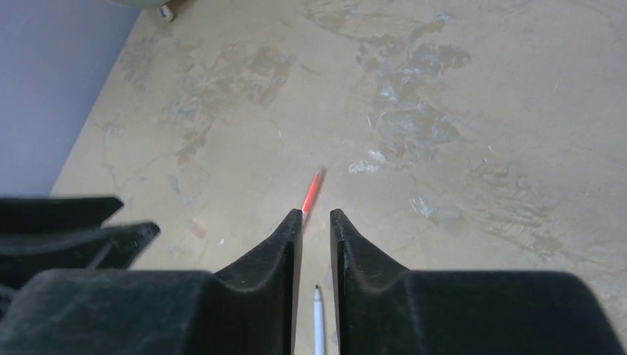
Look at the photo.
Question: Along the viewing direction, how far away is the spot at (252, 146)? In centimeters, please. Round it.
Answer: Roughly 41 centimeters.

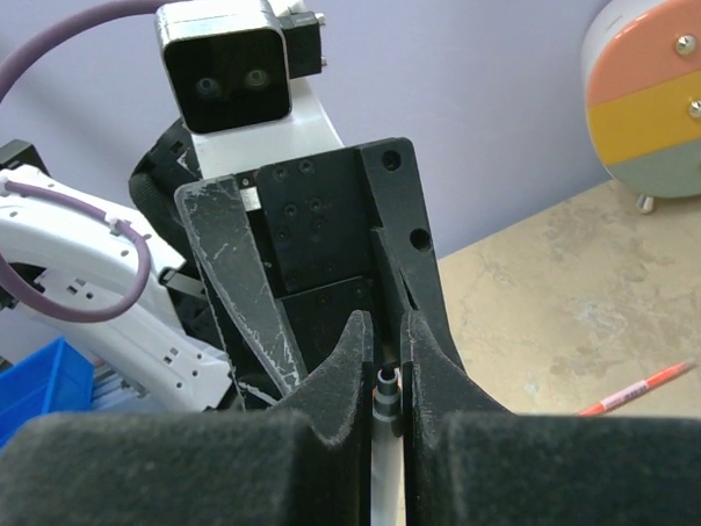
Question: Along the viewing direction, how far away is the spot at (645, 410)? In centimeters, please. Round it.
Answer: Roughly 46 centimeters.

